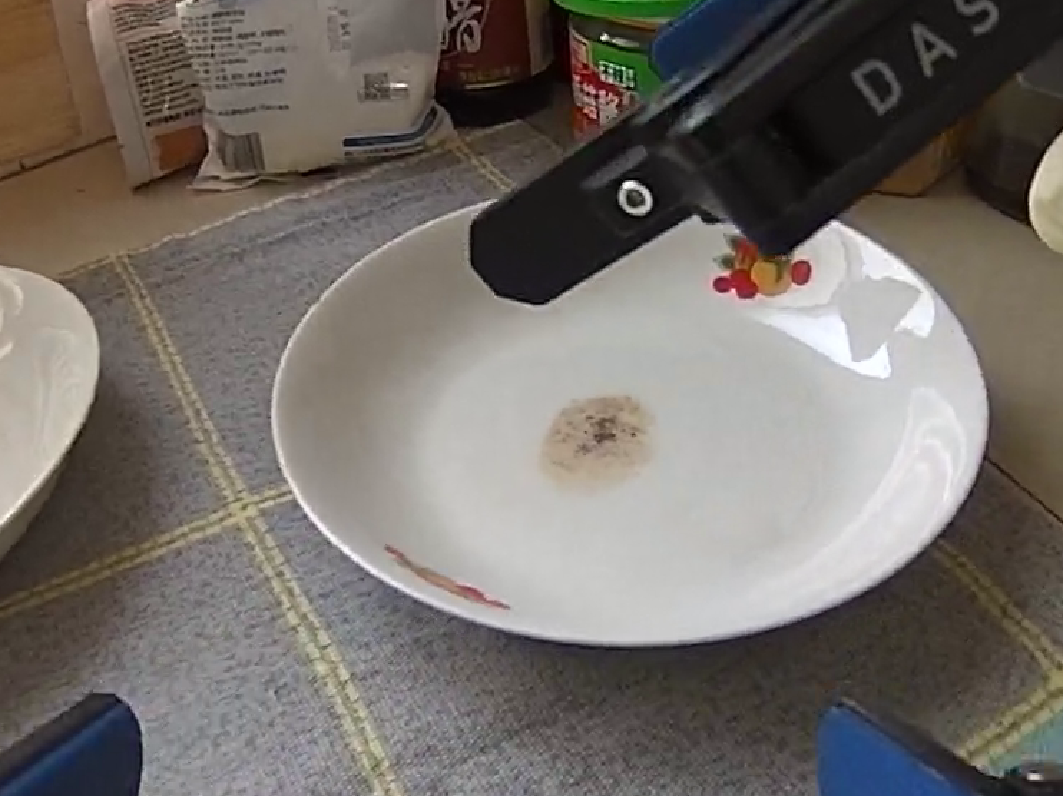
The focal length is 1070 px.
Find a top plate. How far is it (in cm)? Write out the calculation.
Position in the image: (712, 444)
Edges: (273, 417), (983, 447)
Size in pixels = √((983 − 273)² + (447 − 417)²) = 711 px
True size ≈ 17.2 cm
Distance from the camera = focal length × true size / size in pixels = 1070 × 17.2 / 711 = 25.9 cm
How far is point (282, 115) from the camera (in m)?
0.409
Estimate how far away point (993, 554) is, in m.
0.249
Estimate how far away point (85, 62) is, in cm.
45.7
